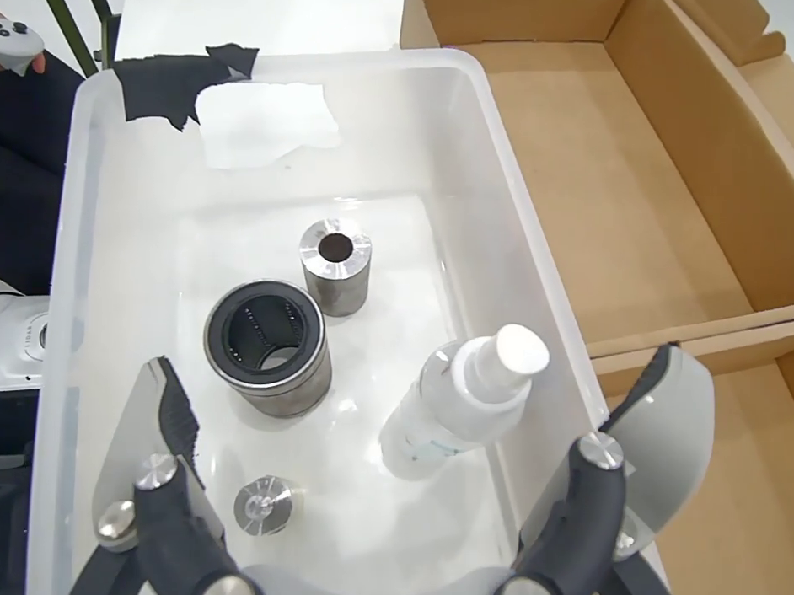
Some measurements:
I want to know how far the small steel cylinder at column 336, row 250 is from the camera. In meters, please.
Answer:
Around 0.213 m.
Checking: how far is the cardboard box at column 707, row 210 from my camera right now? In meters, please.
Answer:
Approximately 0.303 m.
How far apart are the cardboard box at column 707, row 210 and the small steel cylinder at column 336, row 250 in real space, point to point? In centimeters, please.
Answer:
That's roughly 29.5 cm.
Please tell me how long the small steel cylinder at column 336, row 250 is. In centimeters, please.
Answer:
That's around 5.7 cm.
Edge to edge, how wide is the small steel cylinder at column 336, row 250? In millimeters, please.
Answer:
That'd be about 35 mm.
